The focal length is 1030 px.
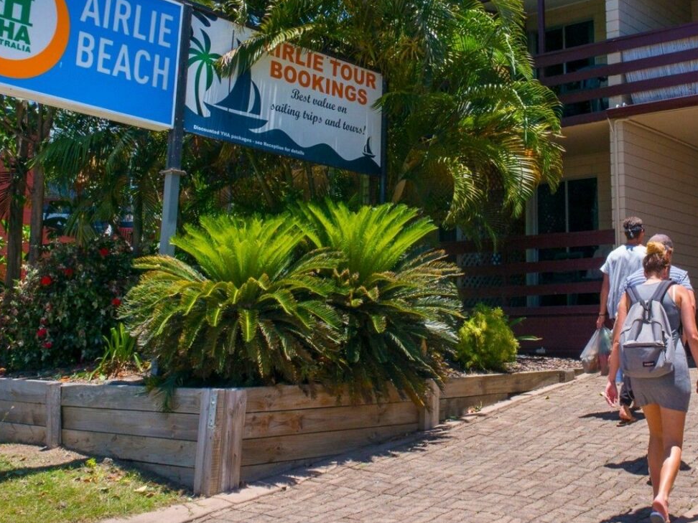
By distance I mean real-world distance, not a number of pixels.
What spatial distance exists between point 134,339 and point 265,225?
1.80 meters

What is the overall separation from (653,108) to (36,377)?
8.98 meters

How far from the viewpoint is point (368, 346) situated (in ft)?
29.6

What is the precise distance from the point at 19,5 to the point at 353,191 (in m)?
4.84

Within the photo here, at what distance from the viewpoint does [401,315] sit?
917cm

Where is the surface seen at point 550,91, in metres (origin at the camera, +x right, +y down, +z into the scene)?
(2.68, -2.26, 13.38)

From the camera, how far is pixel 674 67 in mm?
14462

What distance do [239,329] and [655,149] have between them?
9.74m

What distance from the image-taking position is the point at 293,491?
8.00m

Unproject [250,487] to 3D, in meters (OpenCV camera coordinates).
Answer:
(-0.71, 1.66, 8.11)

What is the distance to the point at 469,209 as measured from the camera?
12567mm

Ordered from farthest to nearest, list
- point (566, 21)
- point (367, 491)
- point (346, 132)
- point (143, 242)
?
point (566, 21) > point (143, 242) > point (346, 132) > point (367, 491)

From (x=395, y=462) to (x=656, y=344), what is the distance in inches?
122

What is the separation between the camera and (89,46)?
8887mm

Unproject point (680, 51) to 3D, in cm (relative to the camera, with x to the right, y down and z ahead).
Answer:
(481, -304, 1440)

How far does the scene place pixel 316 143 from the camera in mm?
10949

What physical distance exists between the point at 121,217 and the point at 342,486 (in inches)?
282

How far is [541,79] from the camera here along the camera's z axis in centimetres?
1619

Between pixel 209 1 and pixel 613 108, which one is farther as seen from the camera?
pixel 613 108

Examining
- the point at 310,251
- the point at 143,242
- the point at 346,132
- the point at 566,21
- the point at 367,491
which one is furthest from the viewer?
the point at 566,21

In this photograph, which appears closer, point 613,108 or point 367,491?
point 367,491

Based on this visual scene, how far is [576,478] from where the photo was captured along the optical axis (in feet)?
25.4

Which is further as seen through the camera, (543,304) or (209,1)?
(543,304)
